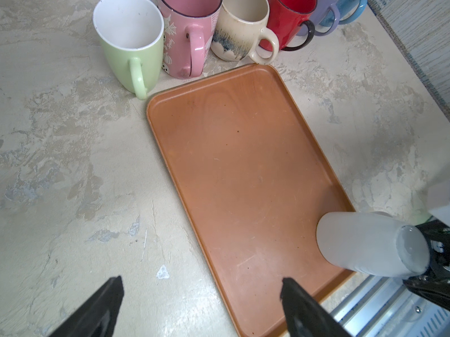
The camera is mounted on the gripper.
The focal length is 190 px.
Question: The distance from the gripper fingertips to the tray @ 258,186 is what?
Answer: 0.242 meters in a straight line.

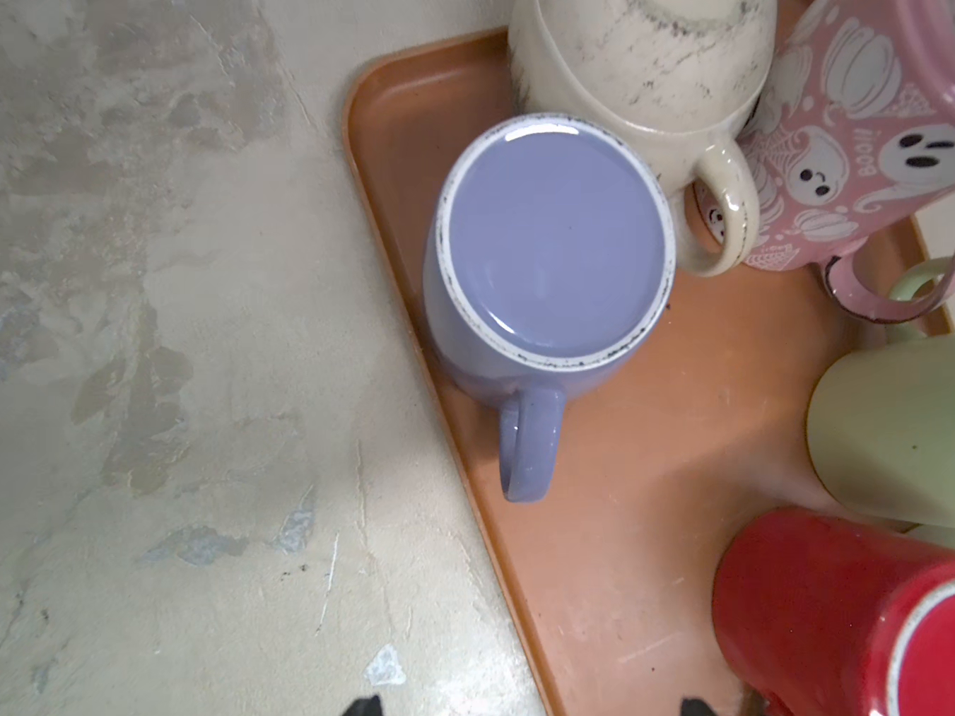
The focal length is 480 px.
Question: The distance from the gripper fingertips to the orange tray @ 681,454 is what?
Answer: 0.164 meters in a straight line.

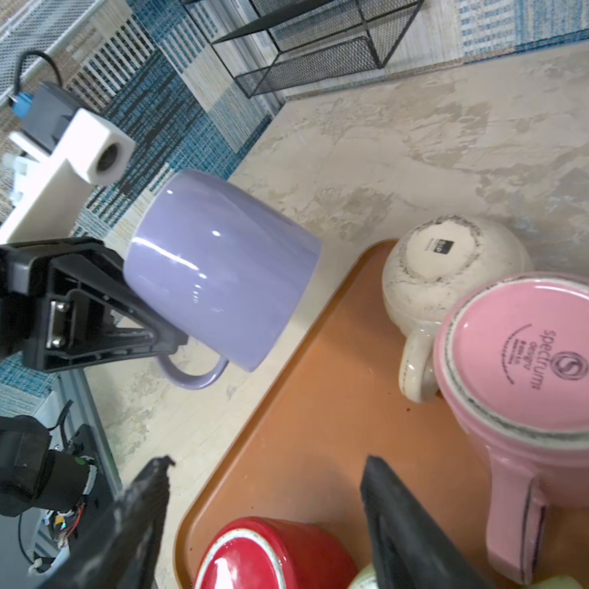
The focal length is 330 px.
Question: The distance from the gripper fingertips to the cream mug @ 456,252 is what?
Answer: 0.197 meters in a straight line.

